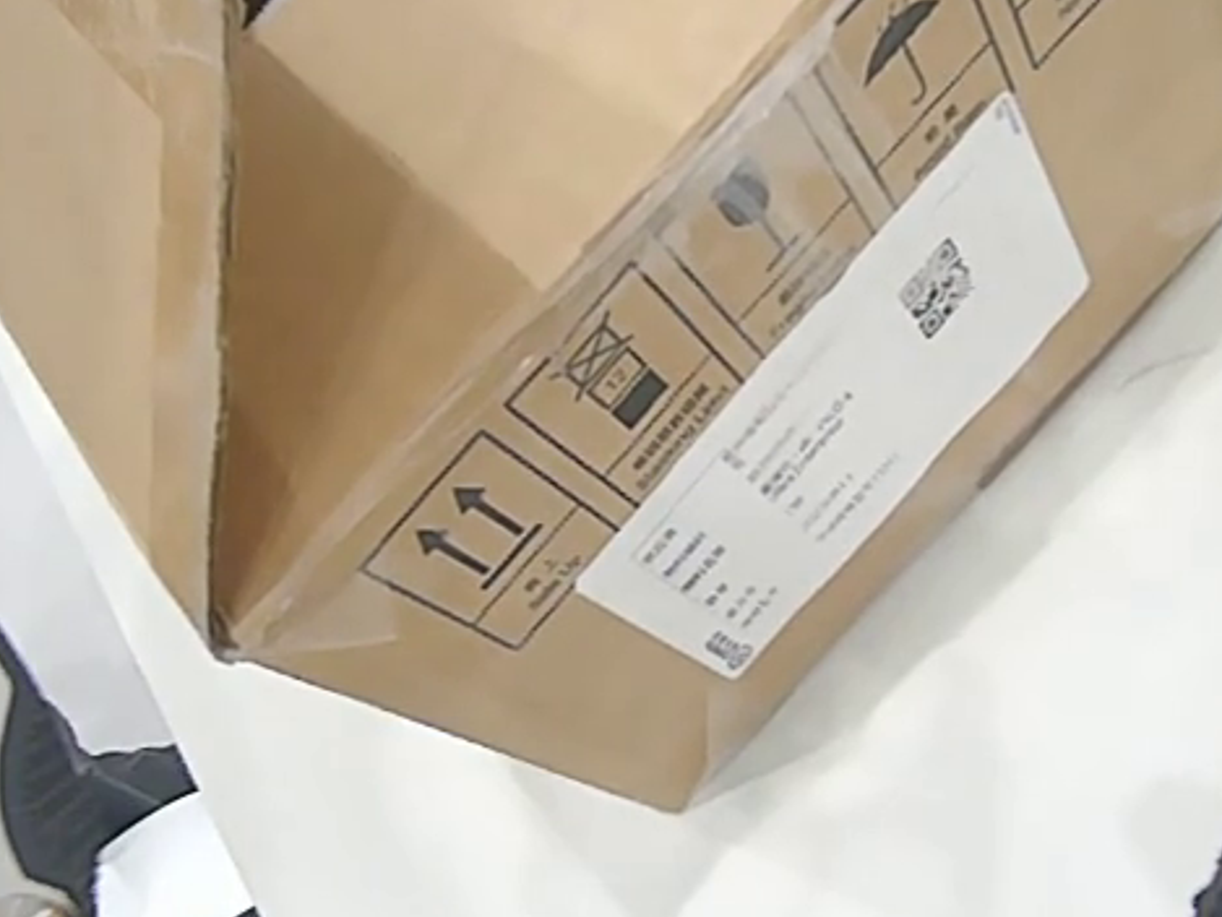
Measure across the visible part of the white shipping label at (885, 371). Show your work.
True size ≈ 13.2 cm
Endpoints: (655, 635), (1051, 183)
Size in pixels = √((1051 − 655)² + (635 − 183)²) = 601 px
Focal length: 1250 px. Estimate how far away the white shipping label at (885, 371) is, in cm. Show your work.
Depth = focal length × true size / size in pixels = 1250 × 13.2 / 601 = 27.5 cm
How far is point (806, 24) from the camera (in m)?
0.206
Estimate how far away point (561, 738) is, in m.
0.287
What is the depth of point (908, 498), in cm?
30.7
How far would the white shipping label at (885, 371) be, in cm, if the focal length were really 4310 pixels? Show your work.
Depth = focal length × true size / size in pixels = 4310 × 13.2 / 601 = 94.7 cm
